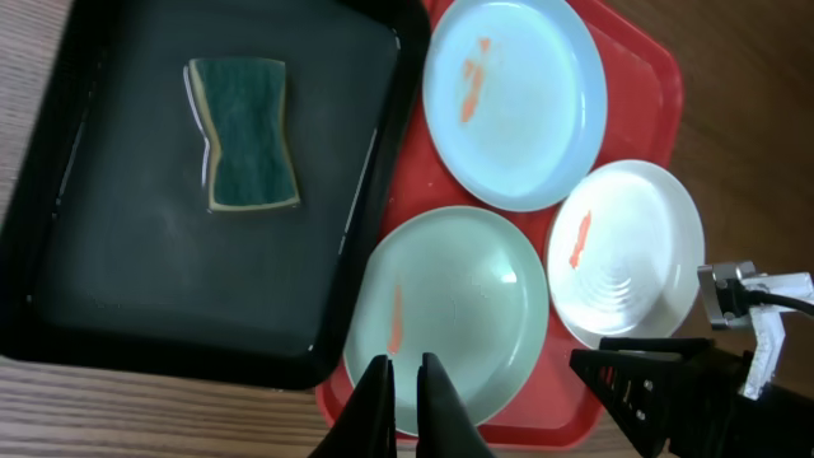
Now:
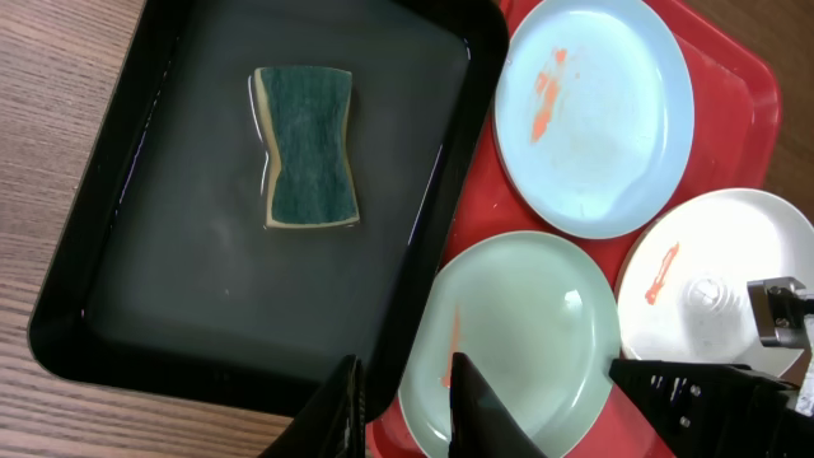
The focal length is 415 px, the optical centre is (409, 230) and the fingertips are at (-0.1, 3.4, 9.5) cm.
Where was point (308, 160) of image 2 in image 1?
[246, 146]
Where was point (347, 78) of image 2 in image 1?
[281, 68]
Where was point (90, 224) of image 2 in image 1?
[32, 213]
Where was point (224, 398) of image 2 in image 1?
[181, 372]
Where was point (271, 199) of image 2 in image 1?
[213, 183]
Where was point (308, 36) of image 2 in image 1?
[242, 27]
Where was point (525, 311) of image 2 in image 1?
[462, 280]
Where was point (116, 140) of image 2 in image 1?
[52, 131]
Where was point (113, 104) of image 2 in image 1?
[48, 97]
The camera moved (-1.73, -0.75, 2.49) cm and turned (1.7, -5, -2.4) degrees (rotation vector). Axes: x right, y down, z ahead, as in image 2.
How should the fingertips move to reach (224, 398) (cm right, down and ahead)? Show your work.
Match in image 1: (181, 372)
Lens distortion: small
Corrected for the turn = (181, 372) rotated by (-1.7, 5, 2.4) degrees = (218, 371)
Parallax in y = 371 - 398 = -27 px
Pixels from centre = 371 - 230 = 141 px
Depth = (focal length × move down - pixels from centre × move ahead) / parallax = (415 × (-0.75) - 141 × 2.49) / (-27) = (-311.25 - 351.09) / (-27) = -662.34 / (-27) = 24.5 cm
Right of the camera ≈ -11.0 cm
Down from the camera ≈ 10.1 cm
Offset = (right, down, depth) - fingertips = (-11.0, 10.1, 24.5) - (-0.1, 3.4, 9.5) = (-10.9, 6.7, 15.0) cm
Between the fingers? no
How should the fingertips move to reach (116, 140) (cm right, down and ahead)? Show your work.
Match in image 1: (52, 131)
Lens distortion: small
Corrected for the turn = (52, 131) rotated by (-1.7, 5, 2.4) degrees = (117, 137)
Parallax in y = 137 - 140 = -3 px, too small to triangulate
Estimated depth ≈ 20.7 cm
Right of the camera ≈ -14.8 cm
Down from the camera ≈ -4.5 cm
Offset = (right, down, depth) - fingertips = (-14.8, -4.5, 20.7) - (-0.1, 3.4, 9.5) = (-14.7, -7.9, 11.2) cm
Between the fingers? no
